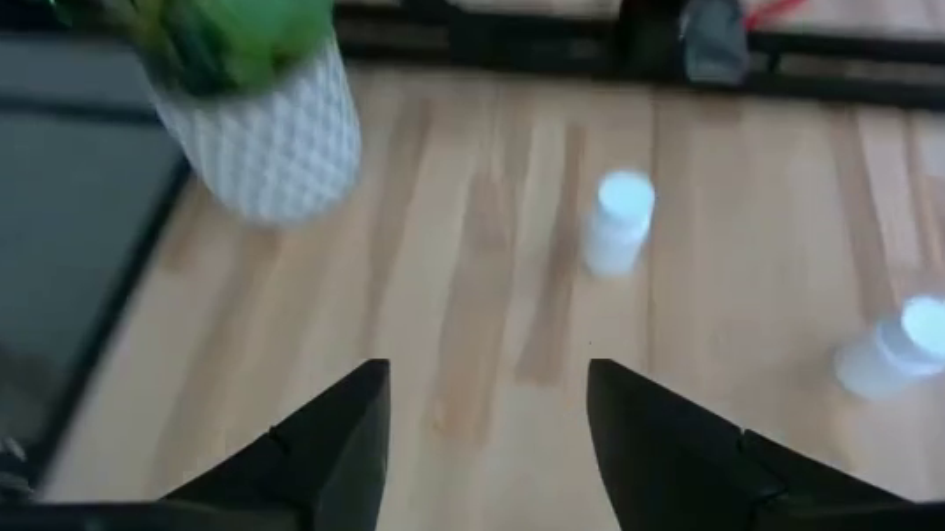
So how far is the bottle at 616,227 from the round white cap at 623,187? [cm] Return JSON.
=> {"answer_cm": 2.6}
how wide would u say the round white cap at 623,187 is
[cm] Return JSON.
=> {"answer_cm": 3.4}
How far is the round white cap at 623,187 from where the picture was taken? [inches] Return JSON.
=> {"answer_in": 14.3}
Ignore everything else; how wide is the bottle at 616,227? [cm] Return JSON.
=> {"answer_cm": 3.9}
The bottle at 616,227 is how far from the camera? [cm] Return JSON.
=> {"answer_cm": 36.3}
